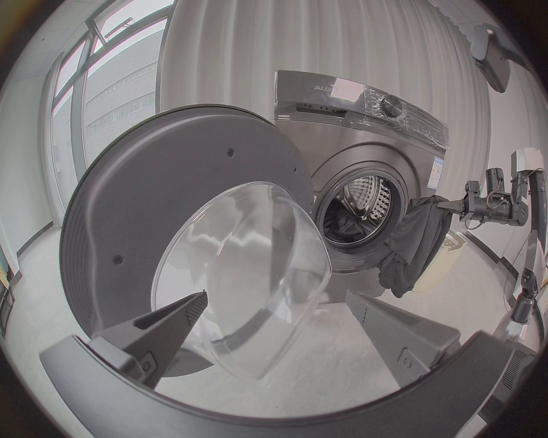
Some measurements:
[request] Along the viewing direction, how far away is the surface at (339, 271)? Round it.
[reply] 51 centimeters
[request] Along the viewing direction, how far away is the surface at (306, 105)? Round it.
[reply] 27 centimeters
[request] Along the viewing direction, how far away is the surface at (156, 164)? Round it.
[reply] 8 centimeters
[request] Along the viewing direction, how far away is the surface at (398, 136)? Round it.
[reply] 29 centimeters
[request] Along the viewing direction, how far away is the surface at (380, 143)? Round it.
[reply] 31 centimeters
[request] Along the viewing direction, how far away is the surface at (347, 274)? Round it.
[reply] 52 centimeters
[request] If you stretched a string from the surface at (156, 164) straight to the surface at (306, 105), how long would it be? Round it.
[reply] 32 centimeters
[request] distance the surface at (398, 136) and the surface at (347, 274)
Round it.
[reply] 50 centimeters
